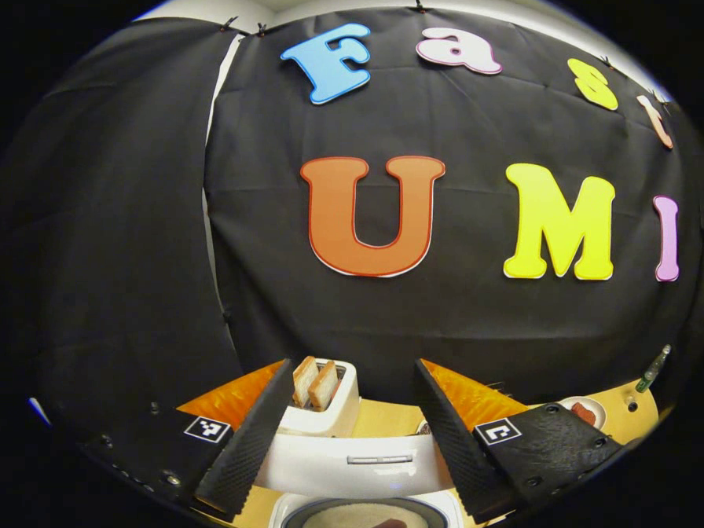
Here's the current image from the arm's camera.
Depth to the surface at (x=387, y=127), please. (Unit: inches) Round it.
It's 18 in away.
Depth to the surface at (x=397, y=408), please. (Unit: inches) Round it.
It's 20 in away.
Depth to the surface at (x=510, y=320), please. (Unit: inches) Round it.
It's 19 in away.
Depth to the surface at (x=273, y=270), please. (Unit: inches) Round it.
It's 23 in away.
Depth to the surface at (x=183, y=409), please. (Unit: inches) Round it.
It's 3 in away.
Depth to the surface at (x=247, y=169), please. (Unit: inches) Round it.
It's 21 in away.
